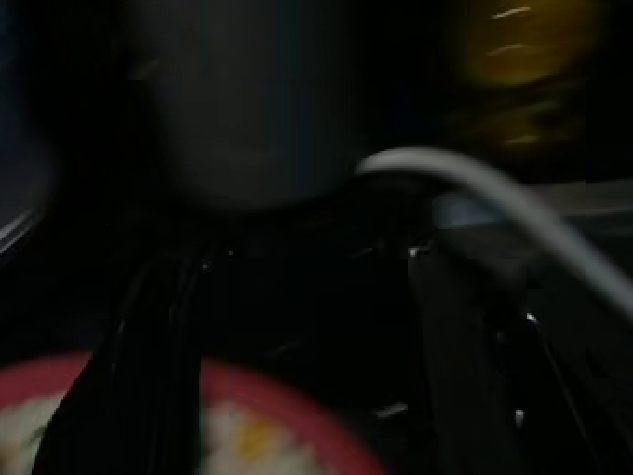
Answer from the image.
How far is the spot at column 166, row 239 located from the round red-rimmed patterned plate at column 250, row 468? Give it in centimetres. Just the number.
16.6
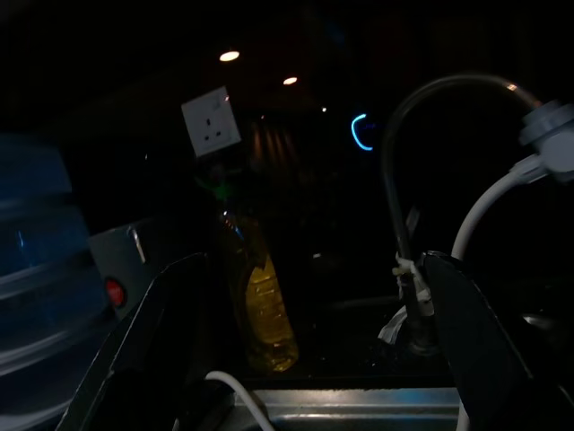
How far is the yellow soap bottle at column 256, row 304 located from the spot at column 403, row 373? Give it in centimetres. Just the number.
20.2
